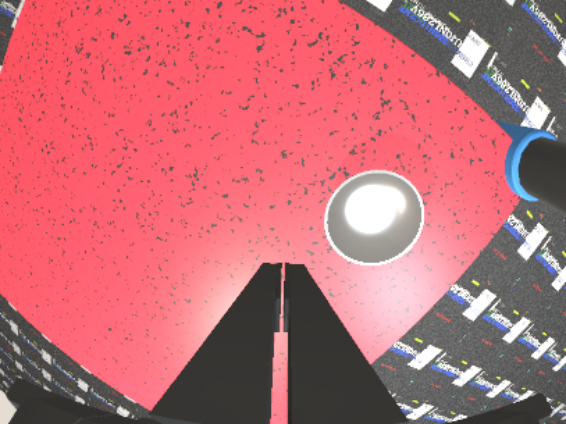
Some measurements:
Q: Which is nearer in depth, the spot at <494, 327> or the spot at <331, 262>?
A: spot at <331, 262>
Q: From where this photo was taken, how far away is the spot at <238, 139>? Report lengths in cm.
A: 33.4
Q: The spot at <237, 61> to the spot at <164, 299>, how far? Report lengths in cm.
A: 34.3
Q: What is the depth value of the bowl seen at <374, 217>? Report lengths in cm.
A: 34.4
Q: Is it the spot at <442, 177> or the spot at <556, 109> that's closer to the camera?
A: spot at <442, 177>
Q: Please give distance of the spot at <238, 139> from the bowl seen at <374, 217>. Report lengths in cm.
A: 17.7
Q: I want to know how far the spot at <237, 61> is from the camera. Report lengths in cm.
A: 30.4
